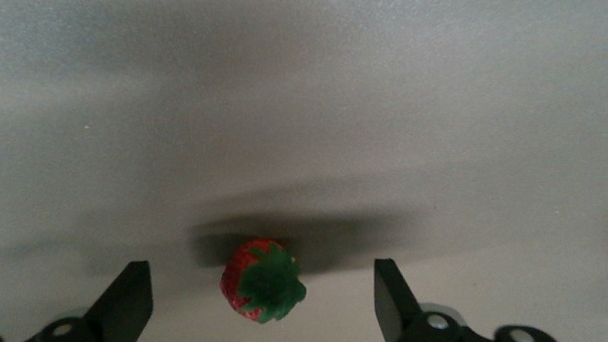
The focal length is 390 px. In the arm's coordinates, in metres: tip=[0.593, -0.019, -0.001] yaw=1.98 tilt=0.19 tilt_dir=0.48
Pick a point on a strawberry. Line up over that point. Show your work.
Strawberry: at (260, 286)
Spot straight below the gripper: (263, 268)
Gap right in the image: about 0.000 m
Gap up in the image: about 0.004 m
Image right, in the arm's axes = (cos(yaw), sin(yaw)) = (cos(1.98), sin(1.98)) = (-0.398, 0.917)
Image up, in the arm's axes = (-sin(yaw), cos(yaw)) = (-0.917, -0.398)
Move = gap right * image right + gap up * image up = 0.000 * (-0.398, 0.917) + 0.004 * (-0.917, -0.398) = (-0.004, -0.002) m
Goal = tip + move = (0.593, -0.019) + (-0.004, -0.002) = (0.589, -0.021) m
Distance to move = sqrt((-0.004)^2 + (-0.002)^2) = 0.004 m
Lined up before the move (within 0.02 m)? 0.004 < 0.02, so yes
